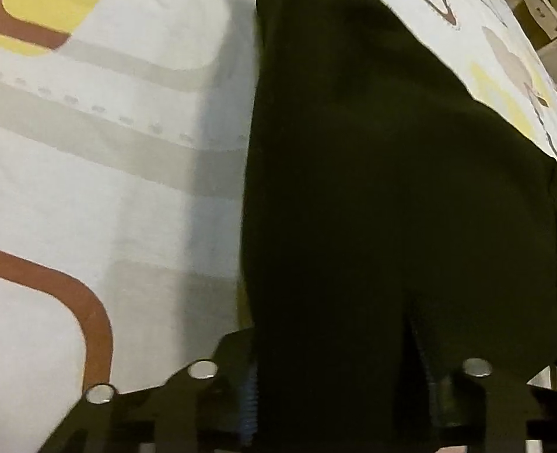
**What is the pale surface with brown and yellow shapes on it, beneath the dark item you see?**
A patterned sheet or cloth

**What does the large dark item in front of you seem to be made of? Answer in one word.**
Fabric

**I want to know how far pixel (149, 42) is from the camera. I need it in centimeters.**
14.9cm

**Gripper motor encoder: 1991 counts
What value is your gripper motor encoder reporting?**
1991 counts

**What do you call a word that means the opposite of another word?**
An antonym

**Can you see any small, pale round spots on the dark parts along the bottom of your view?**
Yes, there are some

